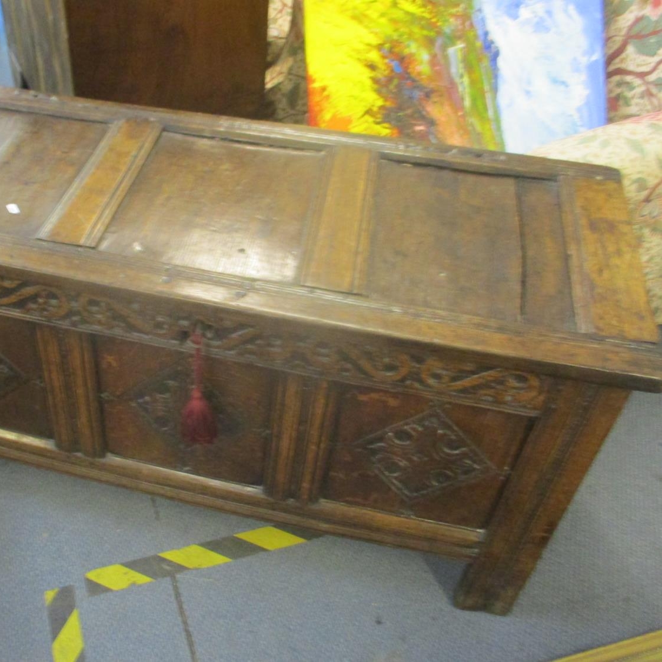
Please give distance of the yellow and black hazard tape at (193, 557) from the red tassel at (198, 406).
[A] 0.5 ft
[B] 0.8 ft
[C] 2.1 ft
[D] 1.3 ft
D
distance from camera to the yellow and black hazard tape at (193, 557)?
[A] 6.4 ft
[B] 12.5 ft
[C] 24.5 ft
A
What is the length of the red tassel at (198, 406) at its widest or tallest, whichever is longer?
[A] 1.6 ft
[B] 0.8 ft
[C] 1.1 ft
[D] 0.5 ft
D
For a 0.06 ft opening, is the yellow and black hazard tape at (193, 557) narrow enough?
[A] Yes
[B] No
B
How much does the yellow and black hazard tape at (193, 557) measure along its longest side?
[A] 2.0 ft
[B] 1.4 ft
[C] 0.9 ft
B
